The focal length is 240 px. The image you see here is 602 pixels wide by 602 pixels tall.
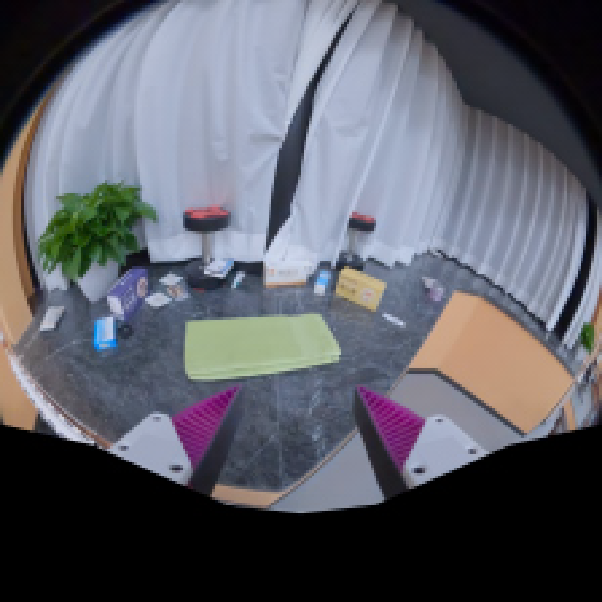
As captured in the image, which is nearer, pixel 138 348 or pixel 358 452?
pixel 138 348

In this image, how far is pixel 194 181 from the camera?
0.645 m

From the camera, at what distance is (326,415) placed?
47.7cm

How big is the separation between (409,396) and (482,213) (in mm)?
1626

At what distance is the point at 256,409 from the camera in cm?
45.8

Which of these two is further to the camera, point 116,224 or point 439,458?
point 116,224

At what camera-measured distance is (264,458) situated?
1.215ft

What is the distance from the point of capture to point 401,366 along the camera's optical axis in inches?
24.99

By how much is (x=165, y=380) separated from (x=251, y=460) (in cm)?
27.0

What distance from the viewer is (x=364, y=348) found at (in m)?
0.680

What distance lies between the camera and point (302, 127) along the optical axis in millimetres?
639

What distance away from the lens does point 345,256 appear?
3.607 ft

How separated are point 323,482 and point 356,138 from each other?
155.1 cm

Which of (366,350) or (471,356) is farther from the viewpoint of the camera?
(471,356)

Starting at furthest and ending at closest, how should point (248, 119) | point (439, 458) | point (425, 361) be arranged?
point (425, 361) > point (248, 119) > point (439, 458)

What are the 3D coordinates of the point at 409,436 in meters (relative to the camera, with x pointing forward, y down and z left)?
(0.087, 0.064, -0.051)

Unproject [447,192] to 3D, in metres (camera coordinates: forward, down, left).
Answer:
(1.485, -0.878, -1.189)

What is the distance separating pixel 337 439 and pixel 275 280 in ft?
1.954

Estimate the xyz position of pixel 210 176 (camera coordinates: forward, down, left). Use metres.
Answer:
(0.642, -0.400, 0.291)

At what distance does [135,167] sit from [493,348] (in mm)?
2377

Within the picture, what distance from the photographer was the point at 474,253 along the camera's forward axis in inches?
63.36

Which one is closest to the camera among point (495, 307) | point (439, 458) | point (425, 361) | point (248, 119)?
point (439, 458)

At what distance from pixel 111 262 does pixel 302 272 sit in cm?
72.2
